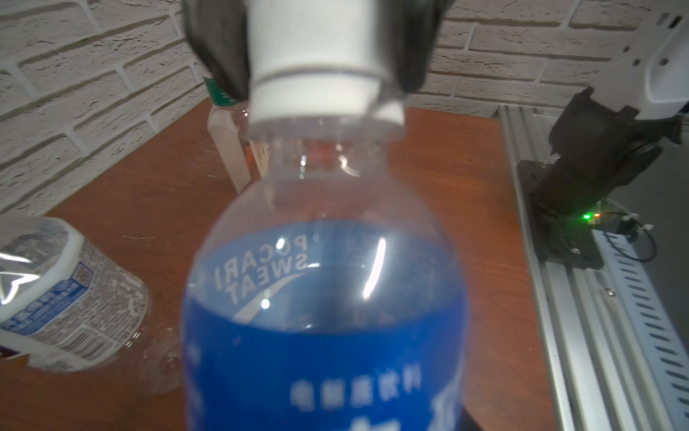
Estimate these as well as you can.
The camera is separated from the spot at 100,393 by 23.7 centimeters.
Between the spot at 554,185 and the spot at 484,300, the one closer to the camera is the spot at 484,300.
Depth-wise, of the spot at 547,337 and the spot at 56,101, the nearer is the spot at 547,337.
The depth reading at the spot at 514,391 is 23.1 centimeters.
